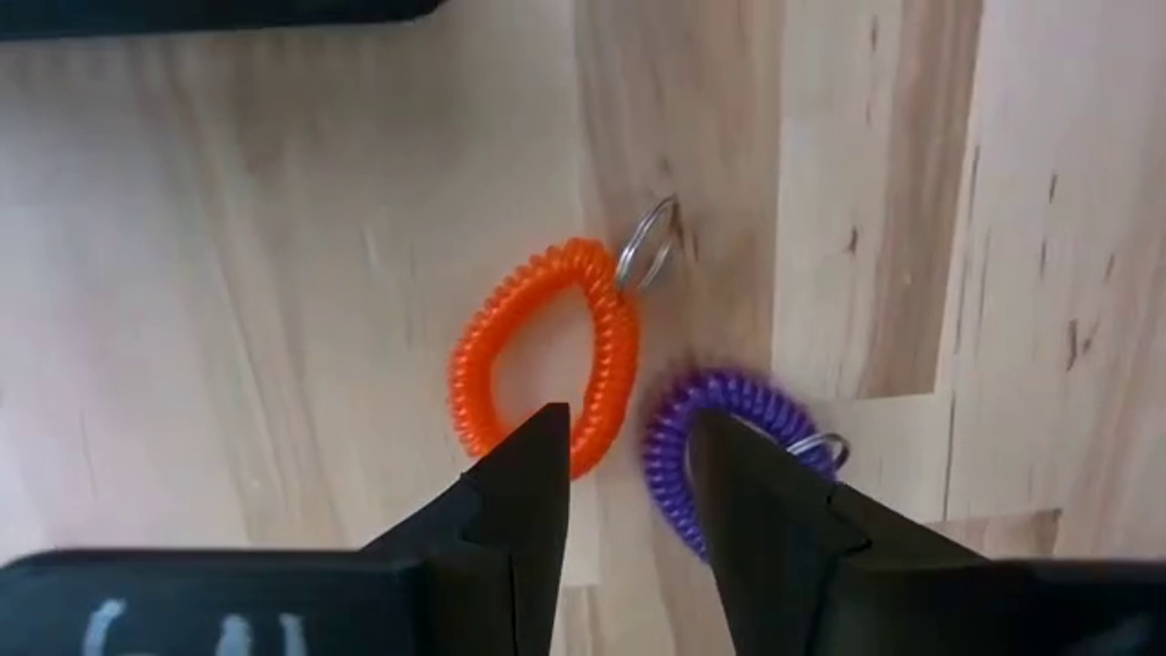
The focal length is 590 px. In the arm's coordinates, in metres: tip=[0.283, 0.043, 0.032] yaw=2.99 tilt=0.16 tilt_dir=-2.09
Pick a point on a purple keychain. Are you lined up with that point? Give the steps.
Purple keychain: at (671, 452)
Where the gripper would land: (627, 396)
Offset right in the picture ≈ 0.011 m
Offset up in the picture ≈ -0.015 m
Picture right, in the arm's axes = (cos(yaw), sin(yaw)) = (cos(2.99), sin(2.99)) = (-0.989, 0.151)
Picture up, in the arm's axes = (-sin(yaw), cos(yaw)) = (-0.151, -0.989)
Move = offset right * picture right + offset up * picture up = 0.011 * (-0.989, 0.151) + (-0.015) * (-0.151, -0.989) = (-0.009, 0.016) m
New position = tip + move = (0.283, 0.043) + (-0.009, 0.016) = (0.274, 0.059) m
Length of the move = sqrt((-0.009)^2 + 0.016^2) = 0.018 m
Lined up (within 0.02 m)? 0.018 < 0.02, so yes
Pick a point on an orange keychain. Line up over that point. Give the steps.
Orange keychain: at (543, 352)
Where the gripper would land: (627, 396)
Offset right in the picture ≈ -0.018 m
Offset up in the picture ≈ 0.008 m
Picture right, in the arm's axes = (cos(yaw), sin(yaw)) = (cos(2.99), sin(2.99)) = (-0.989, 0.151)
Picture up, in the arm's axes = (-sin(yaw), cos(yaw)) = (-0.151, -0.989)
Move = offset right * picture right + offset up * picture up = -0.018 * (-0.989, 0.151) + 0.008 * (-0.151, -0.989) = (0.017, -0.011) m
New position = tip + move = (0.283, 0.043) + (0.017, -0.011) = (0.300, 0.032) m
Length of the move = sqrt(0.017^2 + (-0.011)^2) = 0.02025 m
Already lined up (within 0.02 m)? 0.02025 >= 0.02, so no
